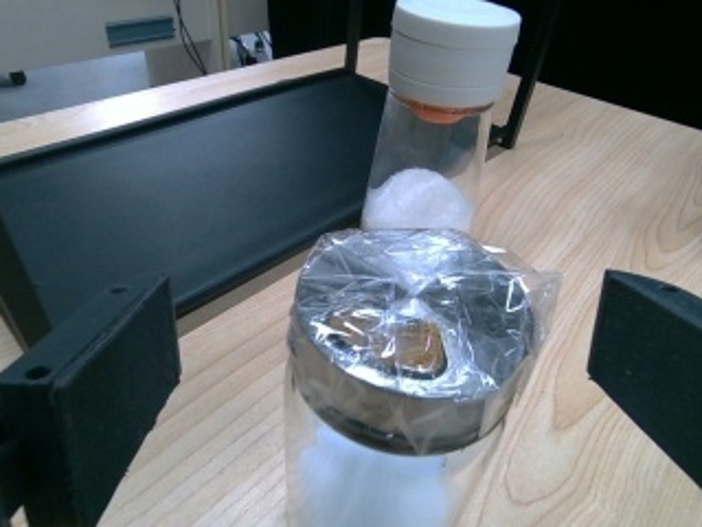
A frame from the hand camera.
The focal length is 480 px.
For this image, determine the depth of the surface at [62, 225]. 335 millimeters
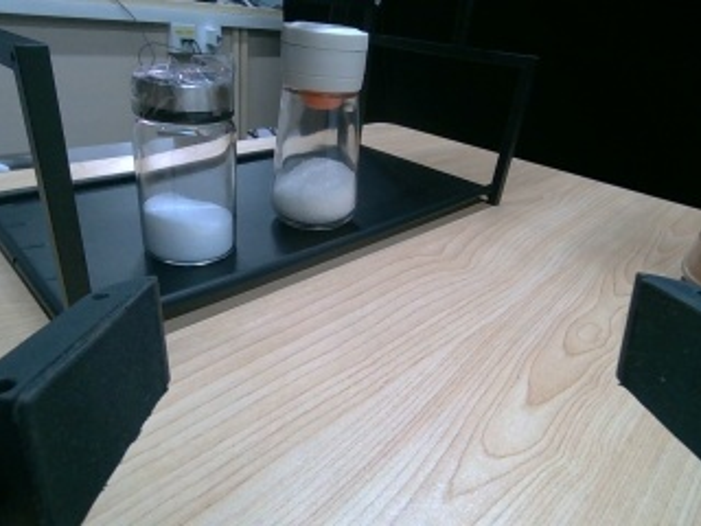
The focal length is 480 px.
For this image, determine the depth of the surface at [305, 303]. 337 millimeters
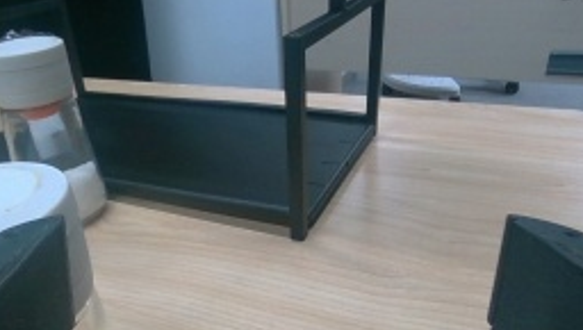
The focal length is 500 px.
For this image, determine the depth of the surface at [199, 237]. 390 millimeters
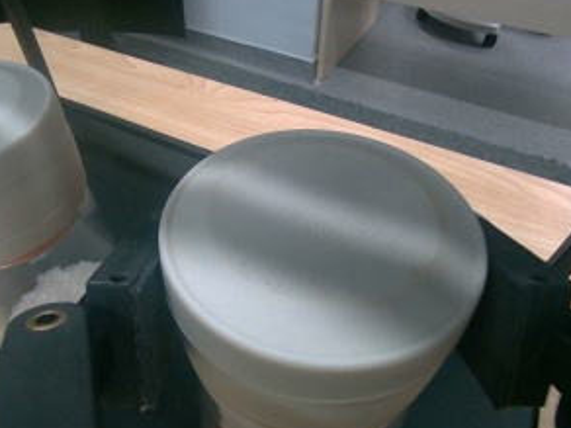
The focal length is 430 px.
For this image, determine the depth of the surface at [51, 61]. 538 millimeters
